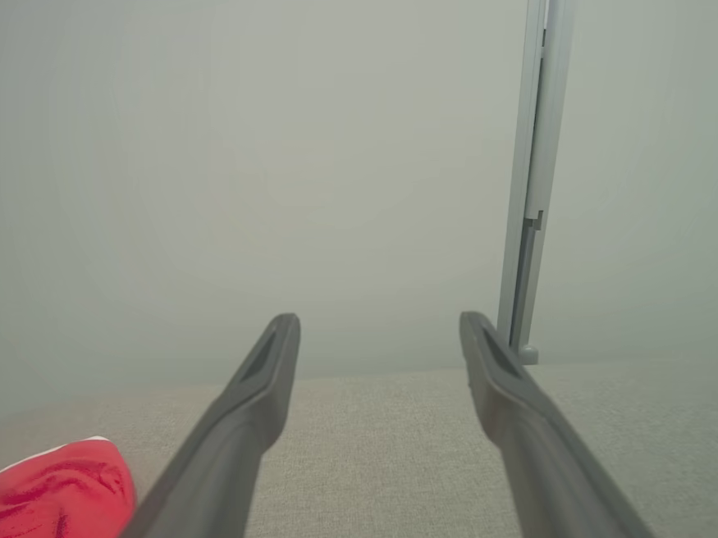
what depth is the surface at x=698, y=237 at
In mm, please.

701

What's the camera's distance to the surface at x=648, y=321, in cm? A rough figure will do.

75

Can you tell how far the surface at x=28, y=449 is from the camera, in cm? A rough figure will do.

37

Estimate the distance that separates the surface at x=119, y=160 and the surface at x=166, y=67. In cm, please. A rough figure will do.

15

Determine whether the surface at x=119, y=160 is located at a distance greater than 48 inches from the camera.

no

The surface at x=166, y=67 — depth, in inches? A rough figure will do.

23

